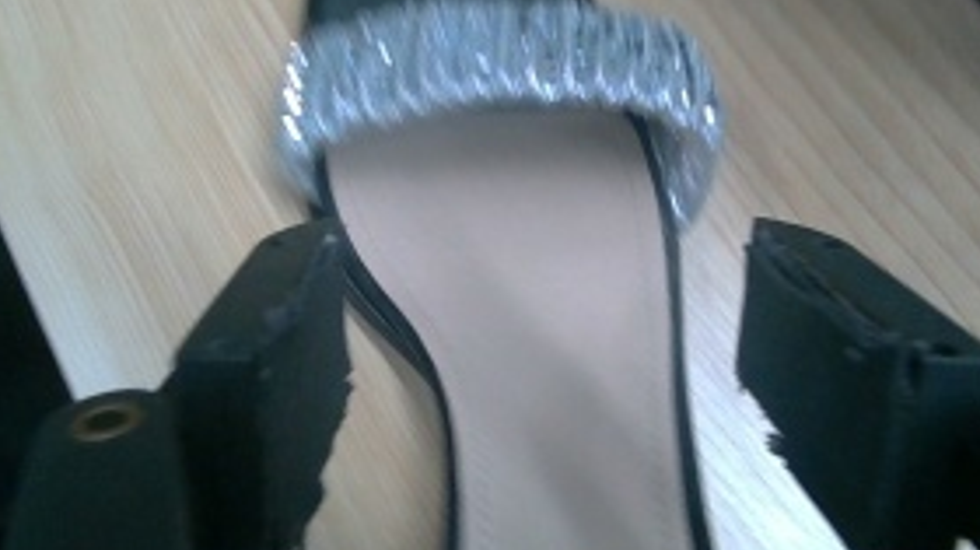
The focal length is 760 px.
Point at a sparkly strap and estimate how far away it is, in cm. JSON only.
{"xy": [446, 54], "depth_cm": 17.9}
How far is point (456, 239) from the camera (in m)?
0.194
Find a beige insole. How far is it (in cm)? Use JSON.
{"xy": [498, 208], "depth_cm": 19.6}
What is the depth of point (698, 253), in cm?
19.3
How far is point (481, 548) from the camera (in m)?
0.173
